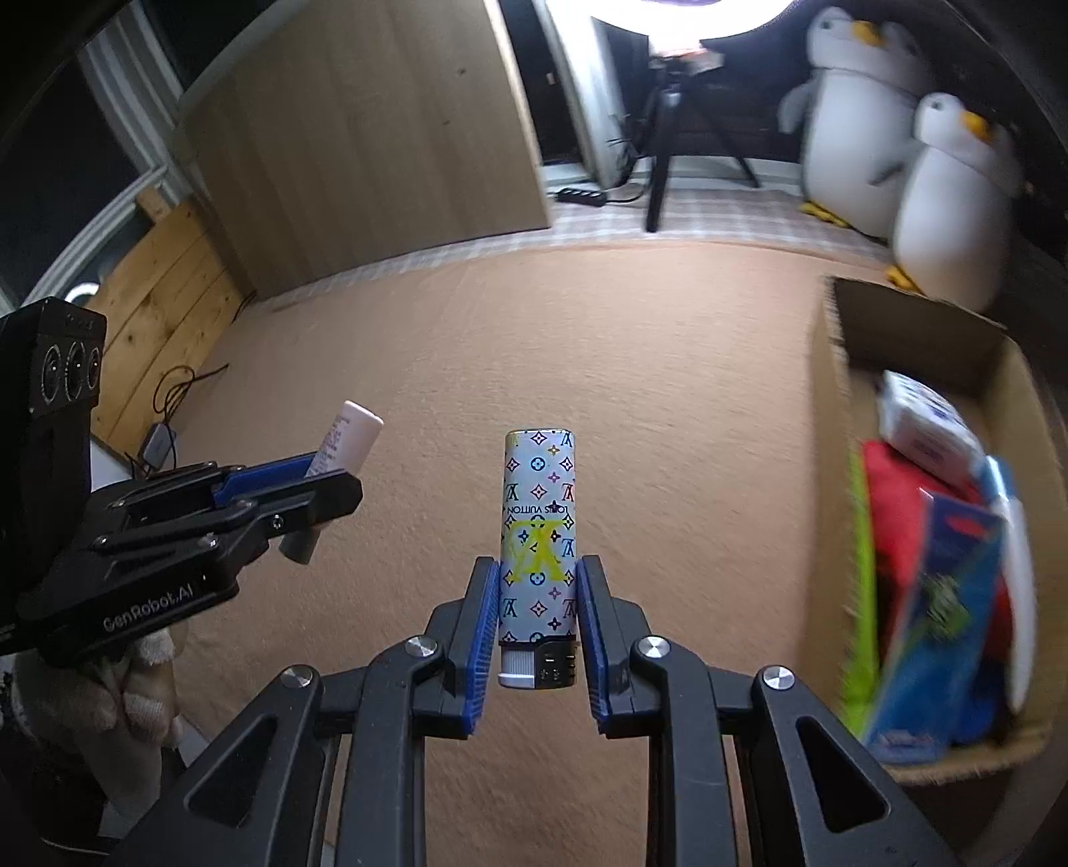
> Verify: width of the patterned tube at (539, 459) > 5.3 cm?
no
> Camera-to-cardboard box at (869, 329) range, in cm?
19.7
